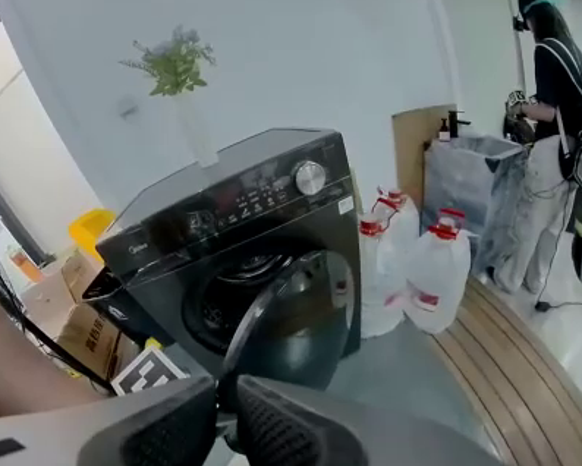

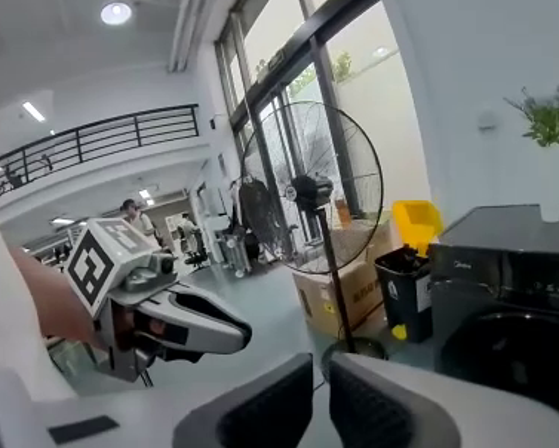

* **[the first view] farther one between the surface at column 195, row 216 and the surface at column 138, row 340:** surface at column 138, row 340
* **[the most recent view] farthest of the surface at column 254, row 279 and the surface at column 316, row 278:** surface at column 254, row 279
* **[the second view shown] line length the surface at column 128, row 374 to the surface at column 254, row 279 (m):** 2.905
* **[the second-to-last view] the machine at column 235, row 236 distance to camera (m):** 0.450
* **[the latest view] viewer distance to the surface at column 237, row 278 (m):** 3.275
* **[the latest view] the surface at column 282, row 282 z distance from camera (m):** 2.642
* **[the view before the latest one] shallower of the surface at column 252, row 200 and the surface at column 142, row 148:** surface at column 252, row 200
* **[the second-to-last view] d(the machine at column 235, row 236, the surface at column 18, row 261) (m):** 1.641
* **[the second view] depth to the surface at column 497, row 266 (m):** 0.355
